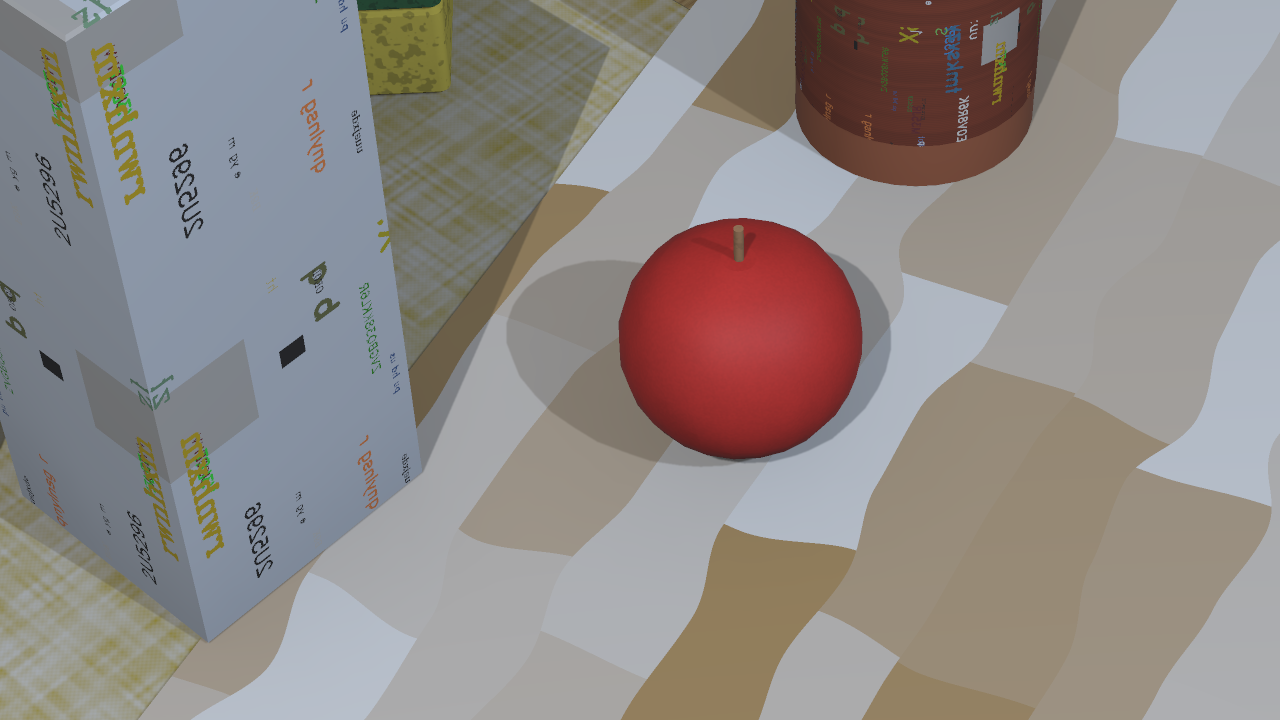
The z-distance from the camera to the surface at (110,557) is 711 mm.
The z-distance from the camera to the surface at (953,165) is 793 mm.
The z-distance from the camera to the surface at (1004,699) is 678 mm.
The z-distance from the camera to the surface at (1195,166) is 799 mm.
